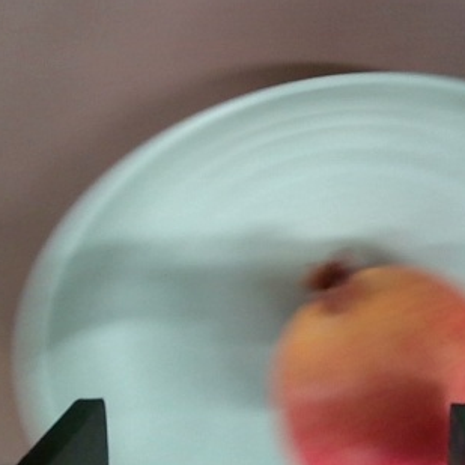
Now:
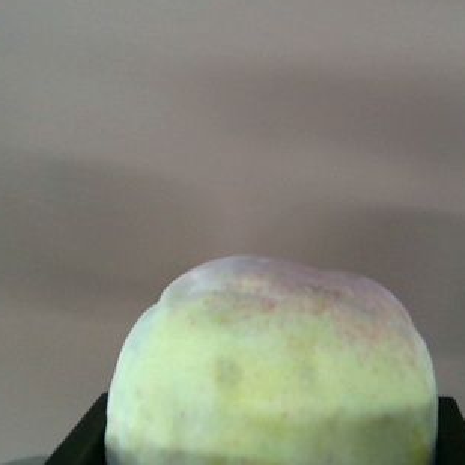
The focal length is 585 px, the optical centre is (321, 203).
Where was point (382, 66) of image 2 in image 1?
out of view
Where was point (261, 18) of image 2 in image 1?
out of view
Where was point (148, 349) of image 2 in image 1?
moved
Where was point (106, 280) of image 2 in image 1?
out of view
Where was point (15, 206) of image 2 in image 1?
out of view
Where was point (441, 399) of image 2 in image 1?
on the gripper
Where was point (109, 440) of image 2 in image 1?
on the gripper
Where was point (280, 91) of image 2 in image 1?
out of view
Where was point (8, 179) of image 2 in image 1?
out of view
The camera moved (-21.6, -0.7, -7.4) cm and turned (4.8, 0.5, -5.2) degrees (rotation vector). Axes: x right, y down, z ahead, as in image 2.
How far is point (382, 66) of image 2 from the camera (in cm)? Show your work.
In image 1: out of view, so can't triangulate
Estimated depth ≈ 23.6 cm
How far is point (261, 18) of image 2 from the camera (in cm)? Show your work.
In image 1: out of view, so can't triangulate
Estimated depth ≈ 22.7 cm
